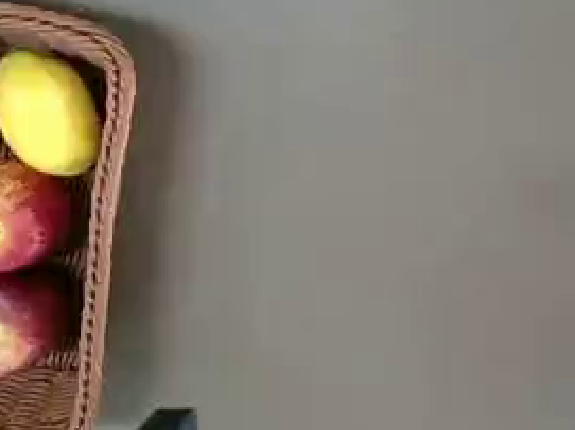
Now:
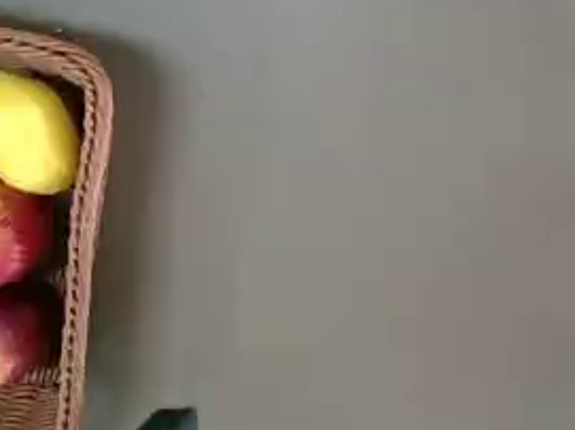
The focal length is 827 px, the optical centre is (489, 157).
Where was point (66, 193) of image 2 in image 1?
[88, 175]
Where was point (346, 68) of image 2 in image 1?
[369, 53]
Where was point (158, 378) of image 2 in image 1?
[172, 366]
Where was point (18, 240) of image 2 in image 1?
[38, 221]
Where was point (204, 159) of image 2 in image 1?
[224, 143]
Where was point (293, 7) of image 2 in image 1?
out of view
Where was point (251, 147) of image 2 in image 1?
[272, 131]
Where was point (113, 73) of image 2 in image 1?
[136, 54]
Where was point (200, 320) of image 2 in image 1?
[218, 305]
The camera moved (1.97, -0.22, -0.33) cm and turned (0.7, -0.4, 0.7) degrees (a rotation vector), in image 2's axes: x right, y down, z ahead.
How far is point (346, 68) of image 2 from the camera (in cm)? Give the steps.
Match in image 1: (369, 53)
Lens distortion: small
Without the rotation = (369, 53) rotated by (-0.7, 0.4, -0.7) degrees = (374, 65)
Parallax in x = 374 - 346 = 28 px
Pixels from centre = 374 - 489 = -115 px
Depth = (focal length · move right - pixels from centre · move ahead) / parallax = (827 · 1.97 - (-115) · (-0.33)) / 28 = (1629.19 - 37.95) / 28 = 1591.24 / 28 = 56.8 cm
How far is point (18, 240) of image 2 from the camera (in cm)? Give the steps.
Match in image 1: (38, 221)
Lens distortion: small
Without the rotation = (38, 221) rotated by (-0.7, 0.4, -0.7) degrees = (46, 236)
Parallax in x = 46 - 18 = 28 px
Pixels from centre = 46 - 489 = -443 px
Depth = (focal length · move right - pixels from centre · move ahead) / parallax = (827 · 1.97 - (-443) · (-0.33)) / 28 = (1629.19 - 146.19) / 28 = 1483 / 28 = 53.0 cm
